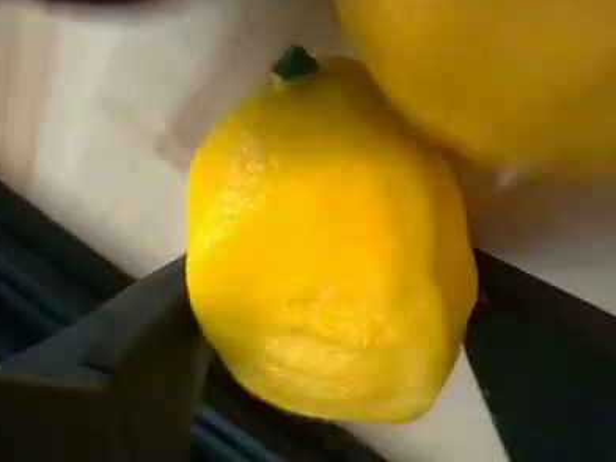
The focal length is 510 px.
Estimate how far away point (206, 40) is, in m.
0.100
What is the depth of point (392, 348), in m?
0.065
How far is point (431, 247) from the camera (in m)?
0.068
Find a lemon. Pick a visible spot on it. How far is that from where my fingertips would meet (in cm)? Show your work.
Where the fingertips would meet: at (341, 272), depth ≈ 11.0 cm
Lemon: at (330, 267), depth ≈ 6.6 cm
Ahead = object depth - fingertip depth = 6.6 - 11.0 = -4.4 cm
Right of the fingertips ≈ -0.5 cm
Down from the fingertips ≈ -0.8 cm
Straight-line distance = √(ahead² + right² + down²) = √((-4.4)² + (-0.5)² + (-0.8)²) = 4.5 cm
